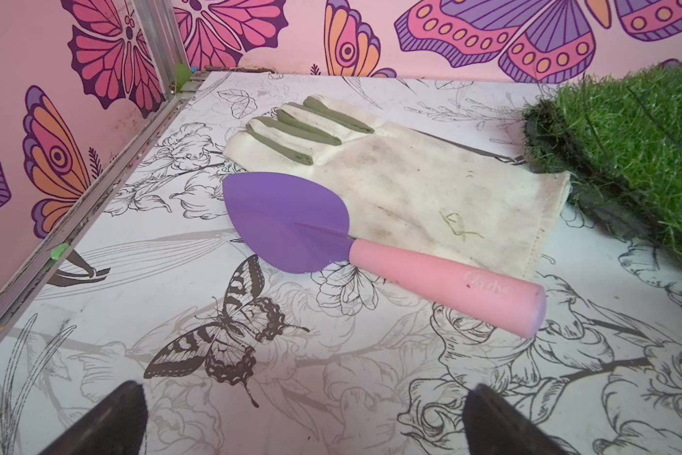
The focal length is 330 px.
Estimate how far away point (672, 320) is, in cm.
17.9
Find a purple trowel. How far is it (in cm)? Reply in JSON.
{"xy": [290, 219], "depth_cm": 22.9}
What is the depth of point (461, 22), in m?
0.355
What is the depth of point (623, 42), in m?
0.339
